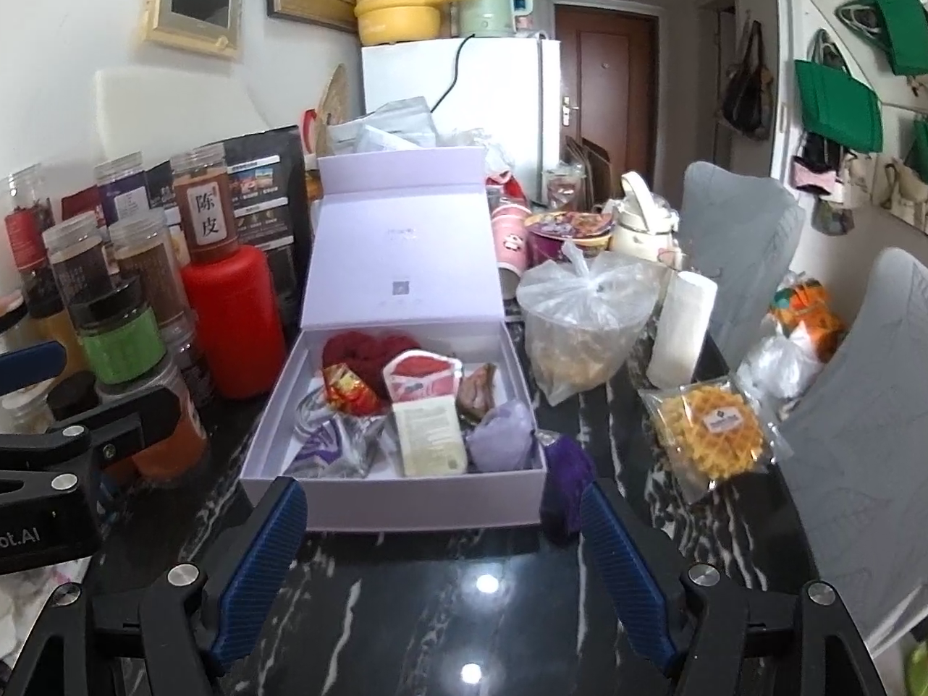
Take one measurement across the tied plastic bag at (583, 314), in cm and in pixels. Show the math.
True span ≈ 13.4 cm
Opposite edges: (544, 263), (621, 364)
Span in the image = sqrt((621 - 544)^2 + (364 - 263)^2) = 127 px
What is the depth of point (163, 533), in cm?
30.8
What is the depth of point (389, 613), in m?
0.264
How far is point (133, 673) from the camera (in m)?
0.197
